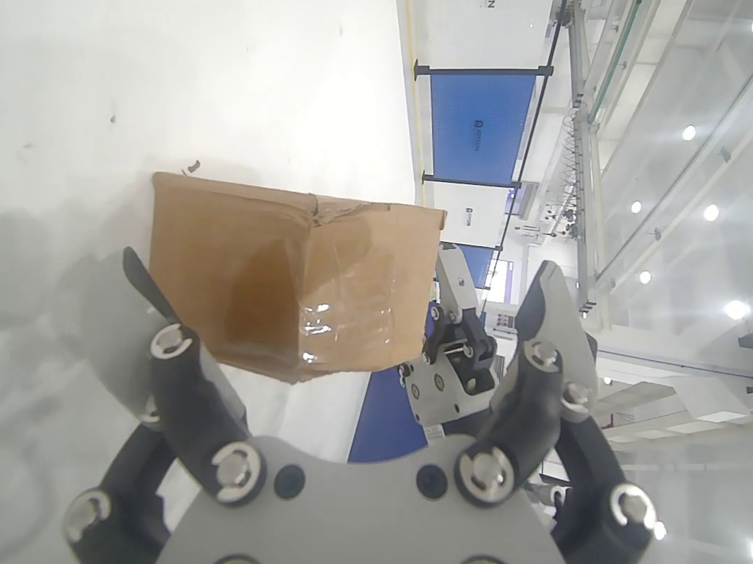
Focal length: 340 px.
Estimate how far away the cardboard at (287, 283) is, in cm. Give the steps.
Real size ≈ 7.0 cm
Opposite edges: (275, 378), (299, 193)
Size in pixels = √((299 - 275)² + (378 - 193)²) = 187 px
Depth = focal length · real size / size in pixels = 340 · 7.0 / 187 = 12.7 cm
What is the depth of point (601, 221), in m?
5.666
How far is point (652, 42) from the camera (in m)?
4.141
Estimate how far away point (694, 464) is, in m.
4.387
